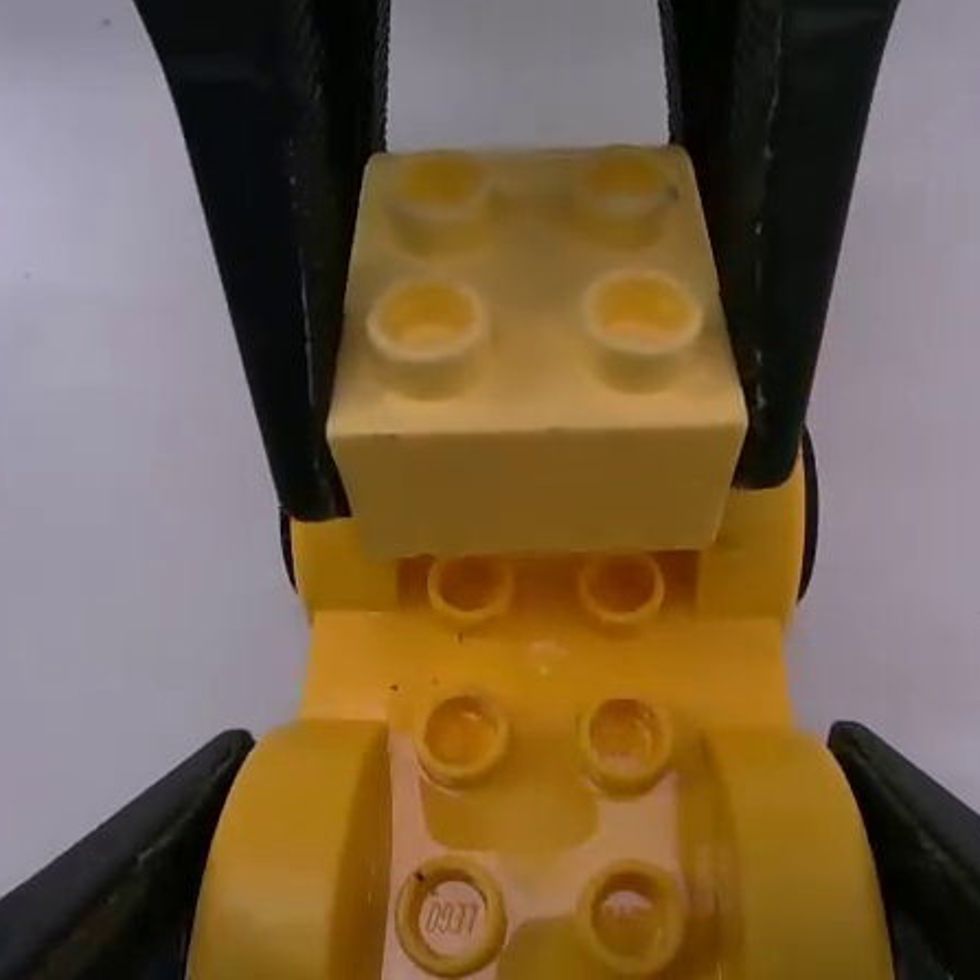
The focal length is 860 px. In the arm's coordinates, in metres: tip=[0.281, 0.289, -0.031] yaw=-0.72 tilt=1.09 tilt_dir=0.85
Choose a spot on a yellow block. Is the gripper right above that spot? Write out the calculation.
Yellow block: pixel (538, 389)
Going straight down, the gripper lands at: (543, 779)
Gap right in the picture ≈ 0.000 m
Gap up in the picture ≈ 0.020 m
Picture right, in the arm's axes = (cos(yaw), sin(yaw)) = (cos(-0.72), sin(-0.72)) = (0.752, -0.659)
Picture up, in the arm's axes = (-sin(yaw), cos(yaw)) = (0.659, 0.752)
Move = gap right · picture right + gap up · picture up = 0.000 · (0.752, -0.659) + 0.020 · (0.659, 0.752) = (0.013, 0.015) m
Target = tip + move = (0.281, 0.289) + (0.013, 0.015) = (0.294, 0.304) m
Length of the move = √(0.013² + 0.015²) = 0.01985 m
Lined up (within 0.02 m)? 0.01985 < 0.02, so yes
